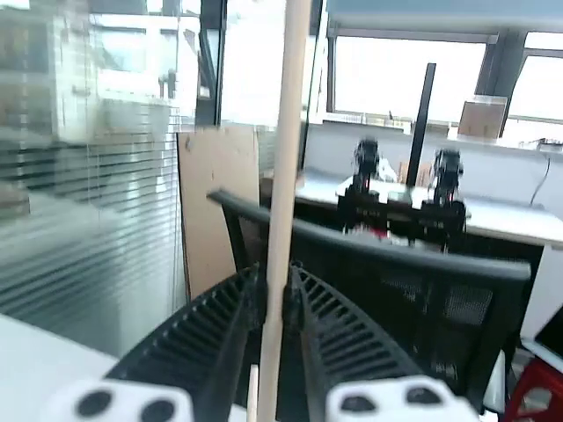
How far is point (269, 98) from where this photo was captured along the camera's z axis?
1.490 meters

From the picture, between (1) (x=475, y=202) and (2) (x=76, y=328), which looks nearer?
(2) (x=76, y=328)

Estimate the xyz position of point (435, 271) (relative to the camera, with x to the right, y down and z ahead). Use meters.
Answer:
(0.176, 0.072, 0.479)

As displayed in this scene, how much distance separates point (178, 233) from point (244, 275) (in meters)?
0.980

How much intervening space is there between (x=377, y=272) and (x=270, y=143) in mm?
1084

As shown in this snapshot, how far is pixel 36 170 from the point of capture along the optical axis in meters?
0.731

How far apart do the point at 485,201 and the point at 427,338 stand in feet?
4.261

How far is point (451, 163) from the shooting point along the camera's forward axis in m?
1.014

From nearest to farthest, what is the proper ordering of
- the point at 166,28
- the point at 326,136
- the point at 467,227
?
the point at 166,28 < the point at 467,227 < the point at 326,136

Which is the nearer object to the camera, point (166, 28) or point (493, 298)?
point (493, 298)

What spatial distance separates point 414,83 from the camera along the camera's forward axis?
186.8cm

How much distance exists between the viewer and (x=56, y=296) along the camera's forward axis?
2.561 feet

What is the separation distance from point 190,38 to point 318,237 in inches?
30.56

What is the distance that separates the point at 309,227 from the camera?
0.522m

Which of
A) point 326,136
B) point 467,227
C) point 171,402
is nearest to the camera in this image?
point 171,402

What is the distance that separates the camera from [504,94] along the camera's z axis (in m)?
1.733

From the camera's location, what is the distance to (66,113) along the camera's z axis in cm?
77.0

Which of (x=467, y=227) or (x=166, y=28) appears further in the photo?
(x=467, y=227)

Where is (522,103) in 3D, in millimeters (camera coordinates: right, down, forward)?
(1029, -477, 1757)

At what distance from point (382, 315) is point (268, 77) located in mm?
1116

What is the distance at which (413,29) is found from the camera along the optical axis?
5.873 ft

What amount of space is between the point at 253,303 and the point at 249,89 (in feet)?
4.327

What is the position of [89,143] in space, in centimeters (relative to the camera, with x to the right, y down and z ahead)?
(-41.3, -13.9, 82.1)
